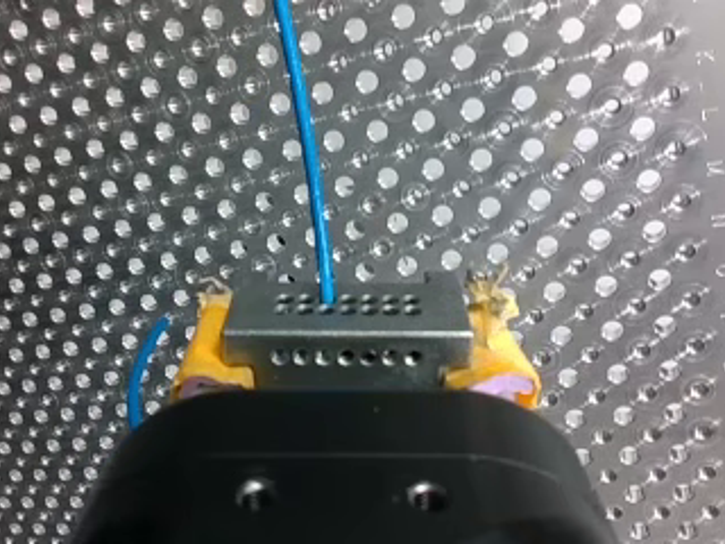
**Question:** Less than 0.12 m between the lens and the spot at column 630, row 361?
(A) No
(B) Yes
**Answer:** A

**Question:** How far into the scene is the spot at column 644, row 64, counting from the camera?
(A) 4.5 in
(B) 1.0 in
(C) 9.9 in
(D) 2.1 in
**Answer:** C

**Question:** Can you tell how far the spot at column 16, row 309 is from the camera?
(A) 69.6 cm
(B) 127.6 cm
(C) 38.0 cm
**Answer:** C

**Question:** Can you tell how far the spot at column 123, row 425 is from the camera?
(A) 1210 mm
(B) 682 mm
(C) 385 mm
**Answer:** C

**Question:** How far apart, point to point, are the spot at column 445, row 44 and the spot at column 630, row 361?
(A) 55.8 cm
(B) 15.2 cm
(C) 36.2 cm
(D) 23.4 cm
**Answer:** B

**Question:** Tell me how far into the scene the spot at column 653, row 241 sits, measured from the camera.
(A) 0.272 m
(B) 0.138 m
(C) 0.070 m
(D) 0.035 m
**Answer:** A

